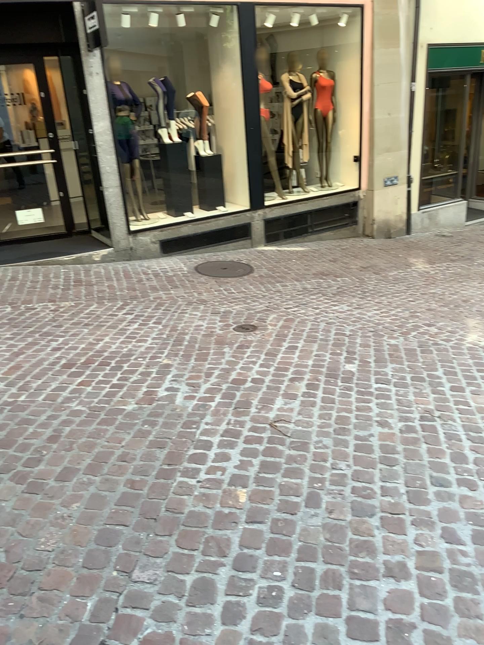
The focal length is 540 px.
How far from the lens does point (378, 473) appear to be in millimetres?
2326

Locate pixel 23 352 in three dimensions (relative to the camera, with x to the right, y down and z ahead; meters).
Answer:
(-1.53, 0.22, 3.73)

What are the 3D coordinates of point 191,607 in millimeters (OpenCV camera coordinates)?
(-166, 925, 1729)

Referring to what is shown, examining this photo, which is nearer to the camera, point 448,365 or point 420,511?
point 420,511

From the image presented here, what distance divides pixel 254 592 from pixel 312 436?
3.18 ft

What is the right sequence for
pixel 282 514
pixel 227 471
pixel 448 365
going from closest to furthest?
1. pixel 282 514
2. pixel 227 471
3. pixel 448 365

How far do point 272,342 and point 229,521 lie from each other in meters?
1.93

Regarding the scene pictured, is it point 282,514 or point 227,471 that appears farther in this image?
point 227,471

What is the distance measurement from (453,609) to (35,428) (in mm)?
2027

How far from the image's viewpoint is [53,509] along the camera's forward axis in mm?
2154

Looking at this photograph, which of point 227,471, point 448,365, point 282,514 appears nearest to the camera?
point 282,514

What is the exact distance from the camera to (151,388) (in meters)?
3.15

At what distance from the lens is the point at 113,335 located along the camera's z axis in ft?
13.3

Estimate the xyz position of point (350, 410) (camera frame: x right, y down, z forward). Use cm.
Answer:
(57, 48, 287)

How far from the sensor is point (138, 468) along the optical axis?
94.0 inches

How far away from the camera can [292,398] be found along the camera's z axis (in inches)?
119

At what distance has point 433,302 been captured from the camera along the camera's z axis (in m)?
4.87

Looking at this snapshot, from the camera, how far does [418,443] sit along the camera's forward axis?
2553mm

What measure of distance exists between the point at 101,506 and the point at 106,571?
333mm

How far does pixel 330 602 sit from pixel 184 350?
7.36 feet

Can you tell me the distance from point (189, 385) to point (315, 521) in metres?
1.33

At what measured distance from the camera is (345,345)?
3816 mm
